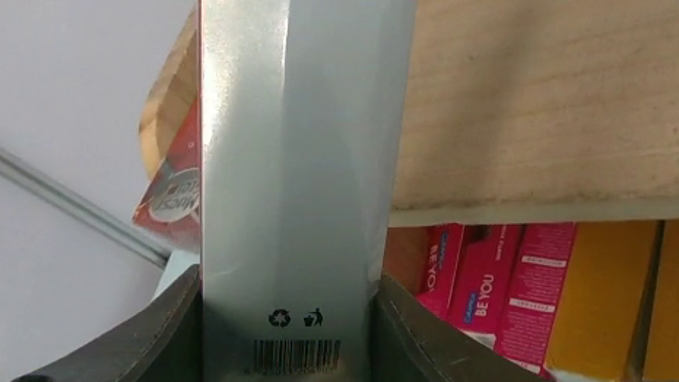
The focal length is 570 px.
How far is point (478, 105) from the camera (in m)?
0.211
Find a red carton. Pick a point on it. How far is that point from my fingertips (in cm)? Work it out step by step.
Where the fingertips would meet: at (289, 272), depth ≈ 14.9 cm
Red carton: at (489, 247), depth ≈ 38.0 cm
Forward = object depth − fingertip depth = 38.0 − 14.9 = 23.1 cm
Right of the fingertips ≈ 13.2 cm
Down from the fingertips ≈ 1.0 cm
Total distance = √(forward² + right² + down²) = √(23.1² + 13.2² + 1.0²) = 26.6 cm
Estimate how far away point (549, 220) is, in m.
0.183
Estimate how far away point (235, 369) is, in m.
0.121
